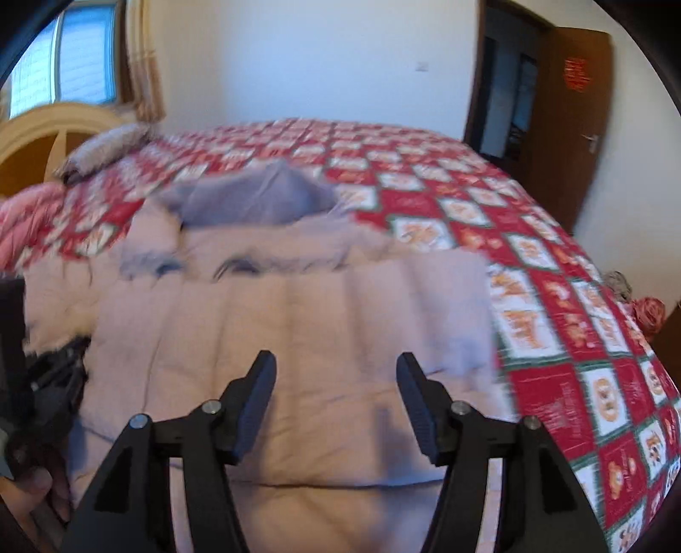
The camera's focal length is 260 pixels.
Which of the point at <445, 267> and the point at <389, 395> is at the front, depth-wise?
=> The point at <389, 395>
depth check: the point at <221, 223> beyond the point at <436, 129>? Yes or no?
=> No
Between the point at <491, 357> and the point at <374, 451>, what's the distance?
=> 3.8 inches
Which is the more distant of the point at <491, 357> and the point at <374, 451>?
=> The point at <491, 357>
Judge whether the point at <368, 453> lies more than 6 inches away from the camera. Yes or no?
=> No
